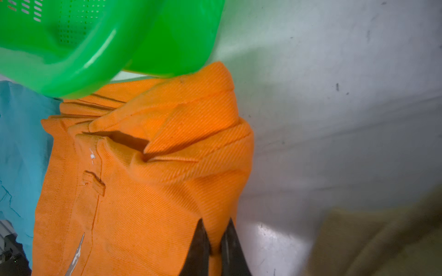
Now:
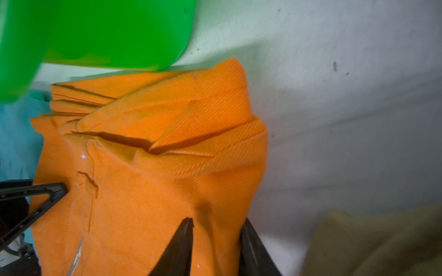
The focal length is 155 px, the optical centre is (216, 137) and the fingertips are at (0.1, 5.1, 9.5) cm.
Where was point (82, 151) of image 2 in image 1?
[91, 150]
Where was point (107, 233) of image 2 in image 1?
[112, 230]
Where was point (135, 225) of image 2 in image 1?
[139, 223]
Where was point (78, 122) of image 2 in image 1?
[90, 123]
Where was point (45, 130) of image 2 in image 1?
[54, 131]
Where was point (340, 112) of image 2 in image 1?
[341, 124]
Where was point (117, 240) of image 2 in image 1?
[121, 237]
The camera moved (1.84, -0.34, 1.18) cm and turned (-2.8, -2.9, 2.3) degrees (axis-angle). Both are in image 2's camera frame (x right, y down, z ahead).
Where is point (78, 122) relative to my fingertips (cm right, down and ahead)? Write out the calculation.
Match in image 1: (90, 123)
Lens distortion: small
Without the rotation = (90, 123) rotated by (2.8, 2.9, -2.3) degrees = (101, 121)
Disparity in x = 101 - 78 = 23 px
Pixels from centre = 101 - 216 = -115 px
Depth = (focal length × move right - pixels from centre × move ahead) / disparity = (155 × 1.84 - (-115) × 1.18) / 23 = (285.2 - (-135.7)) / 23 = 420.9 / 23 = 18.3 cm
Right of the camera = (x - centre x) × depth / focal length = (78 - 216) × 18.3 / 155 = -16.3 cm
Down from the camera = (y - centre y) × depth / focal length = (122 - 137) × 18.3 / 155 = -1.8 cm
Offset = (right, down, depth) - fingertips = (-16.3, -1.8, 18.3) - (0.1, 5.1, 9.5) = (-16.4, -6.9, 8.8) cm
Between the fingers? no
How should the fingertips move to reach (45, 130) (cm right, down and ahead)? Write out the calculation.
Match in image 1: (54, 131)
Lens distortion: small
Without the rotation = (54, 131) rotated by (2.8, 2.9, -2.3) degrees = (69, 130)
Disparity in x = 69 - 45 = 24 px
Pixels from centre = 69 - 216 = -147 px
Depth = (focal length × move right - pixels from centre × move ahead) / disparity = (155 × 1.84 - (-147) × 1.18) / 24 = (285.2 - (-173.46)) / 24 = 458.66 / 24 = 19.1 cm
Right of the camera ≈ -21.3 cm
Down from the camera ≈ -0.9 cm
Offset = (right, down, depth) - fingertips = (-21.3, -0.9, 19.1) - (0.1, 5.1, 9.5) = (-21.4, -6.0, 9.6) cm
Between the fingers? no
